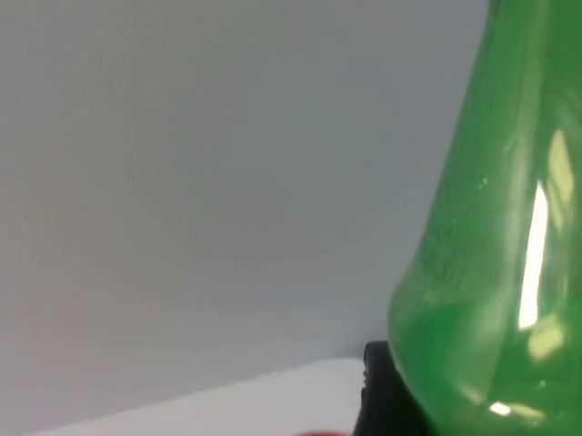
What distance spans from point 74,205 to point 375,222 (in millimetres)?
180

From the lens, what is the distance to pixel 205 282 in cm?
33.7

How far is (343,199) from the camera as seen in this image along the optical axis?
346 millimetres

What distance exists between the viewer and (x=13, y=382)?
1.058 feet

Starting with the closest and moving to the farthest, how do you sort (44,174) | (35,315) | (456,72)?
(44,174) < (35,315) < (456,72)

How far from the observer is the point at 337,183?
13.39 inches

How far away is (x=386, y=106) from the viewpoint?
1.086 feet

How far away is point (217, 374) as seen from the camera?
36.6 centimetres

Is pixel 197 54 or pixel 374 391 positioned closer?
pixel 374 391

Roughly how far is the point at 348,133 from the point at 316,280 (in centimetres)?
9.8

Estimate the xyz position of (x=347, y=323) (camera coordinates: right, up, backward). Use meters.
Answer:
(0.037, -0.066, -0.384)

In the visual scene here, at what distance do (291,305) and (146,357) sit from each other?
9.5 centimetres

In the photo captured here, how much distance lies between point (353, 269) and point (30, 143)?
204mm

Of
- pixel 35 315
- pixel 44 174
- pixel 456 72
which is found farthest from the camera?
pixel 456 72

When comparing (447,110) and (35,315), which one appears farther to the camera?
(447,110)

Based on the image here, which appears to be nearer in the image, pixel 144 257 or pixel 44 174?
pixel 44 174

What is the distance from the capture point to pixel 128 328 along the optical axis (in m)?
0.333

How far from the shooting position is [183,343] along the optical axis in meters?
0.349

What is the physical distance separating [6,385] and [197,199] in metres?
0.153

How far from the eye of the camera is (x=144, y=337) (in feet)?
1.110

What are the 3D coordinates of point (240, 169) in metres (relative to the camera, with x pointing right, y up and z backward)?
(-0.031, 0.034, -0.317)

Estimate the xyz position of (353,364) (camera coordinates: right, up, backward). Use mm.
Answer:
(40, -93, -382)

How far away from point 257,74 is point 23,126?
119 mm
